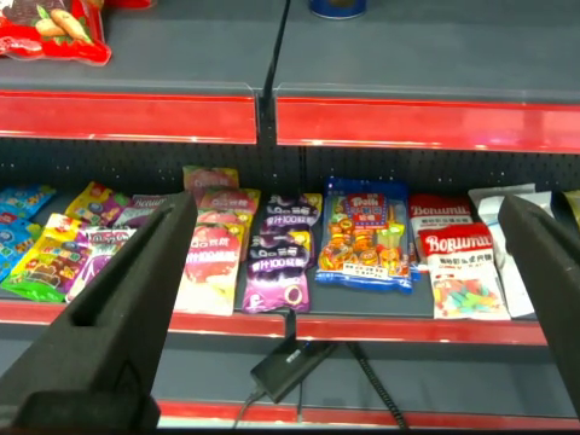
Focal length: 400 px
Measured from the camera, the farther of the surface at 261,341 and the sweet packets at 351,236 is the surface at 261,341.
